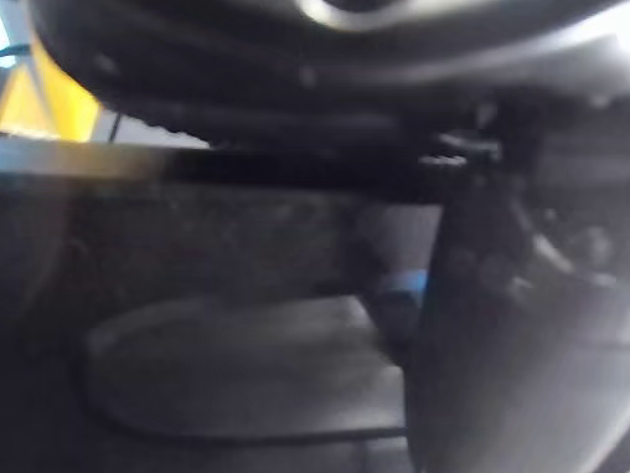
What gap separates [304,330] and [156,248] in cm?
3.0

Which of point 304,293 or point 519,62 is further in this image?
point 304,293

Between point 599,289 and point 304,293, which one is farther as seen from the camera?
point 304,293

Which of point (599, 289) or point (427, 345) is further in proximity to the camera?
point (427, 345)

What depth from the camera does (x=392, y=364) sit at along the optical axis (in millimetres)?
74

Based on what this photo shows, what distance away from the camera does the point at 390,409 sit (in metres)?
0.085

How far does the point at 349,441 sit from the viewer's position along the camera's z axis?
0.331 feet

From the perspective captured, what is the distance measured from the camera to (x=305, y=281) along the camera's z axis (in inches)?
2.65

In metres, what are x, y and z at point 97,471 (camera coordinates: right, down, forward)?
(-0.047, 0.051, 0.084)

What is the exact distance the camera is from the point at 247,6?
0.040m

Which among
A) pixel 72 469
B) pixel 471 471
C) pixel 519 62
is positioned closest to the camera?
pixel 519 62

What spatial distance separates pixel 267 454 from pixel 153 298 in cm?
5.9

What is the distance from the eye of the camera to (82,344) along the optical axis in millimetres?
71

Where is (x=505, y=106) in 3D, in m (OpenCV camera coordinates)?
(0.022, -0.015, 0.042)

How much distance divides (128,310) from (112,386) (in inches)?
0.72

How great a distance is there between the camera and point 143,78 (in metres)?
0.049

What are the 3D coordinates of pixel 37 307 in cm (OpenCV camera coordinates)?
(-4.6, 1.2, 6.7)

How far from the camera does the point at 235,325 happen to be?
7.1 centimetres

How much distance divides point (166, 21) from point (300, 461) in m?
0.103

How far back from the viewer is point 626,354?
0.041 meters

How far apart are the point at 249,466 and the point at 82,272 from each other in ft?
0.218

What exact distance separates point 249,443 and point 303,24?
0.319 ft

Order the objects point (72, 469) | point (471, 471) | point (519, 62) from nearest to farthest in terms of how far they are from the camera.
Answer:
point (519, 62), point (471, 471), point (72, 469)
